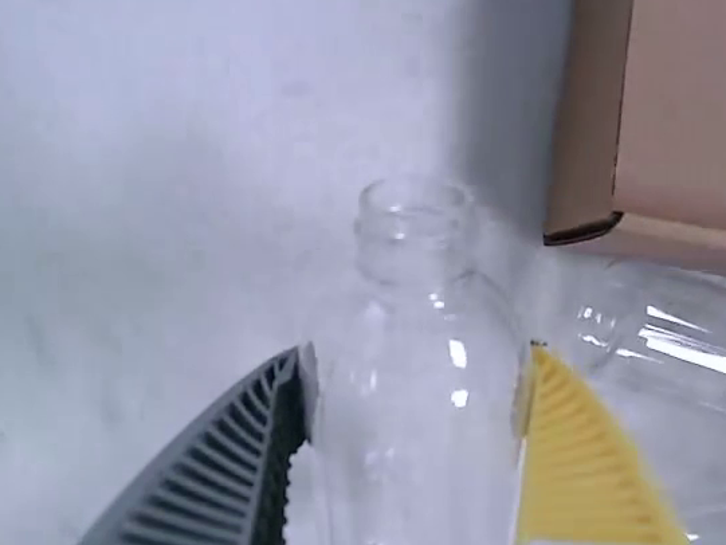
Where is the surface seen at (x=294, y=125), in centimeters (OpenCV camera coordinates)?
(-2.2, -4.8, 19.8)

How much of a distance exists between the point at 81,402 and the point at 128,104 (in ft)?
0.310

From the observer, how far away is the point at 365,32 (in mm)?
201

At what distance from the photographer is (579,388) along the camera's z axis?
11.0 centimetres

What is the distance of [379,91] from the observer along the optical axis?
20.0 centimetres

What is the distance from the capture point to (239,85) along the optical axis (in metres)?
0.198

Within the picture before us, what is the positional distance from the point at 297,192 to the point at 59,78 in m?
0.082

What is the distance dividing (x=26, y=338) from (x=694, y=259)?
204 mm

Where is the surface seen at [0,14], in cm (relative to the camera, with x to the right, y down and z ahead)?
(-11.5, -8.2, 19.5)

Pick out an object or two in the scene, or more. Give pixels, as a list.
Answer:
- clear bottle [413, 301]

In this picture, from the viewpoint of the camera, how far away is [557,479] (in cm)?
9.1

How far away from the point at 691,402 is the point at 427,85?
0.448 feet

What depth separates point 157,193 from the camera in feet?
0.639

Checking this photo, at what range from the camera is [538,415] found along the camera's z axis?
106 millimetres

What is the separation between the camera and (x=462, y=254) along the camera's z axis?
0.190 meters
